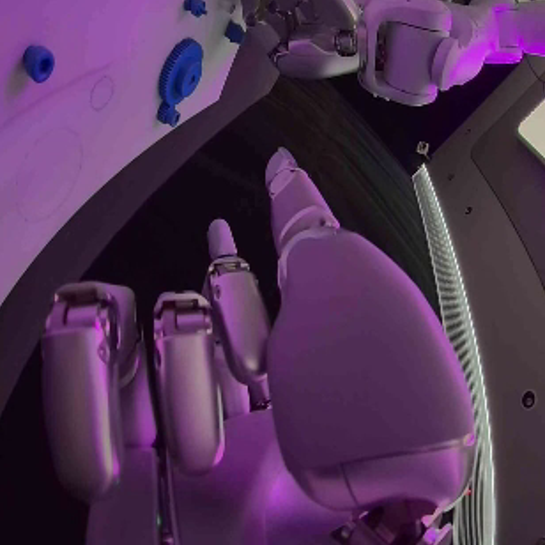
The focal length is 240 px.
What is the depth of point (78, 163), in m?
0.14
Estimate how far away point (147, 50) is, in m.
0.15
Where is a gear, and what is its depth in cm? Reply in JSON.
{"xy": [179, 76], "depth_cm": 19.8}
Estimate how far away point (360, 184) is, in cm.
157.7
